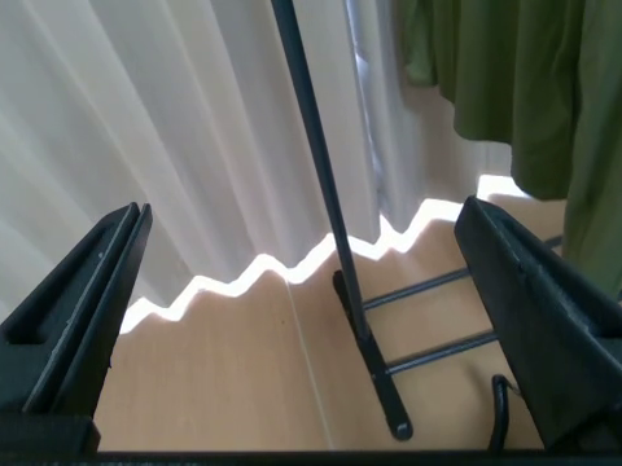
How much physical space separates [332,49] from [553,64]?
0.35 metres

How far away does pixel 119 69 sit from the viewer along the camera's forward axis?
2.157 feet

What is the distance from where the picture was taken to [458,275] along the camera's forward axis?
0.99 metres

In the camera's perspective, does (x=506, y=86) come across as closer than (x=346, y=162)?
Yes

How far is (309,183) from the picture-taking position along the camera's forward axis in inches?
36.73

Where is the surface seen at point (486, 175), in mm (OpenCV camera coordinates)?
(405, -134, 1017)

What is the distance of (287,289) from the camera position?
3.504 feet

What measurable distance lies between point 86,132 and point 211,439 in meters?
0.65

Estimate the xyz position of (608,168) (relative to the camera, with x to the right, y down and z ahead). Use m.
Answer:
(0.339, -0.074, 0.512)

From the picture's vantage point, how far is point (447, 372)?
2.794 feet

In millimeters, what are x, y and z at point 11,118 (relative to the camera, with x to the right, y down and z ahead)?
(-502, -193, 653)

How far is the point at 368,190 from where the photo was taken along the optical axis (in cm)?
95.3

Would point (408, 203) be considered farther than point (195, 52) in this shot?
Yes

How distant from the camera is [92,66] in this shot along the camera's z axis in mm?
644

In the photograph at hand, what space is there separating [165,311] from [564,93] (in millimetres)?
945

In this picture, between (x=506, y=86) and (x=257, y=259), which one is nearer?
(x=506, y=86)

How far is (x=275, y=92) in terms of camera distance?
29.65 inches

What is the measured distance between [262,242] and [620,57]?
0.77 metres

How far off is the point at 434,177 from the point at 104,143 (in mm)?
722

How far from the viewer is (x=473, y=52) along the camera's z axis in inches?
24.10

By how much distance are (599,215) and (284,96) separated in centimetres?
51.5
